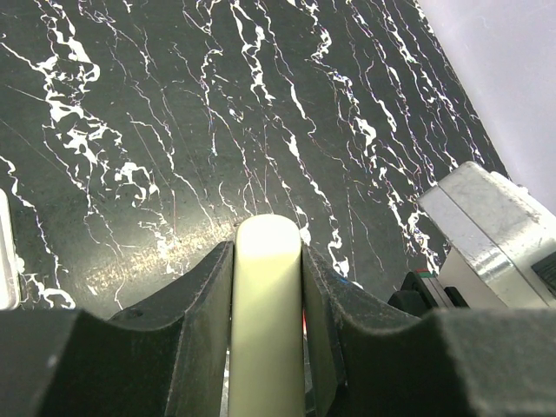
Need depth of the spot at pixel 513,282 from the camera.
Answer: Approximately 93 mm.
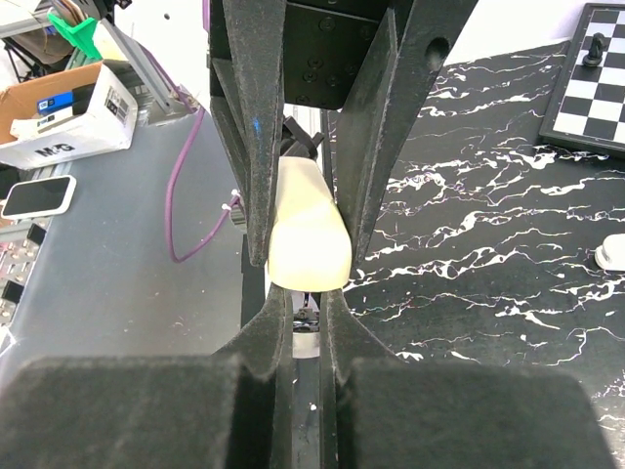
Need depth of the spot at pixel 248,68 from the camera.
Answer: Approximately 112 mm.
